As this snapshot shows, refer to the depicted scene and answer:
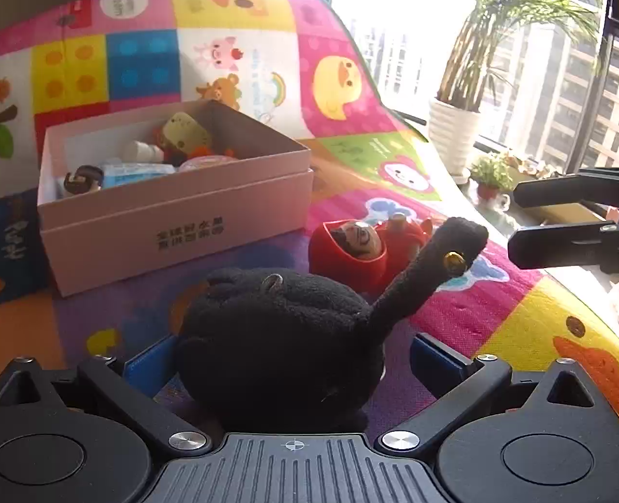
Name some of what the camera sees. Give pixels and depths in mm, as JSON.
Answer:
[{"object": "black plush toy", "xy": [283, 349], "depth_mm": 115}, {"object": "pink box", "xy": [175, 228], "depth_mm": 226}, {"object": "potted plant", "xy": [456, 131], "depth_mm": 1579}]

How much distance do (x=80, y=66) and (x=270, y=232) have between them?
329 mm

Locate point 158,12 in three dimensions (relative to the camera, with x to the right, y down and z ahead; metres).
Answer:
(-0.204, -0.330, 0.386)

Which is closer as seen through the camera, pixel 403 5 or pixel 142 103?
pixel 142 103

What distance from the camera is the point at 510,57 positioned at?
1605 millimetres

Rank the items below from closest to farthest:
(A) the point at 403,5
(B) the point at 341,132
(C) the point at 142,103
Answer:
(C) the point at 142,103 < (B) the point at 341,132 < (A) the point at 403,5

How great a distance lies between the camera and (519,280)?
268 millimetres

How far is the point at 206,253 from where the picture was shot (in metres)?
0.25

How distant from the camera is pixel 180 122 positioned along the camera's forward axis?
0.35 m

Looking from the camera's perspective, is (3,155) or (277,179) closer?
(277,179)

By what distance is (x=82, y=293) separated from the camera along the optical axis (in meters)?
0.21

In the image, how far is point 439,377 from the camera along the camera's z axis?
0.370 feet

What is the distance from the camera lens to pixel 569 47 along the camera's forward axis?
4.399 ft

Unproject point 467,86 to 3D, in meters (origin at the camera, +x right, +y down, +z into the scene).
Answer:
(0.772, -0.790, 1.501)

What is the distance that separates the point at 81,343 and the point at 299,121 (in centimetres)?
47.3

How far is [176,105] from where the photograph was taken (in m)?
0.36

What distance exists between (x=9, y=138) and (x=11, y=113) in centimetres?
3.1

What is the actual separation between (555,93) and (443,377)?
213.8 centimetres
